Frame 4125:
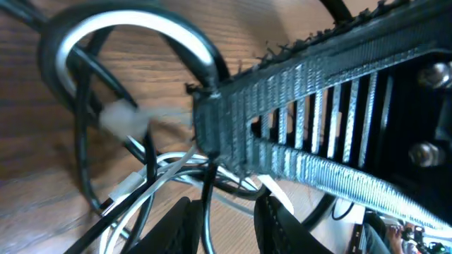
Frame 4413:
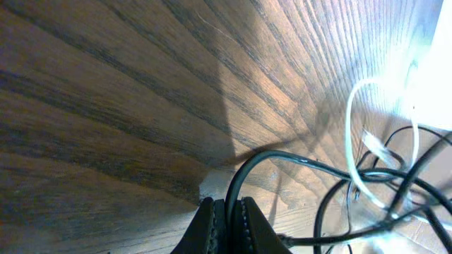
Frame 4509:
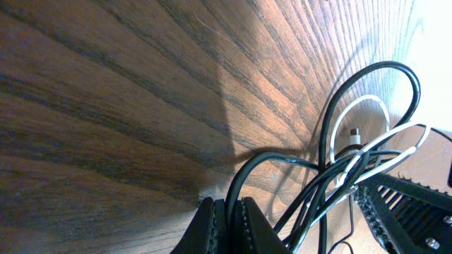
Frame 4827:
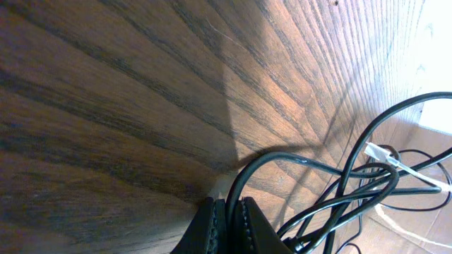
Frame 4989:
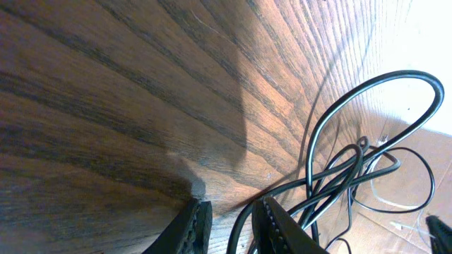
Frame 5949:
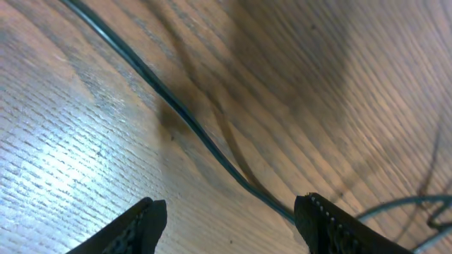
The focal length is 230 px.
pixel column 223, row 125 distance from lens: 5.5 in
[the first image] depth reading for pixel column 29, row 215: 3.9 in
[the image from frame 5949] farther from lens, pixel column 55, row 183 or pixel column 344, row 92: pixel column 344, row 92
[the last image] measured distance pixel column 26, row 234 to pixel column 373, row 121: 9.1 in
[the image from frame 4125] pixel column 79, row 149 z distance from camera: 4.5 in
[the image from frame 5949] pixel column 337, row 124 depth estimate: 6.4 in
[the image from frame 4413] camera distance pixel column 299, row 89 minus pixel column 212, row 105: 1.6 in
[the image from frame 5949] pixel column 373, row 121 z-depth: 6.7 in
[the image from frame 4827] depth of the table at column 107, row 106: 2.1 in
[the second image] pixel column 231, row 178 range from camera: 4.2 in
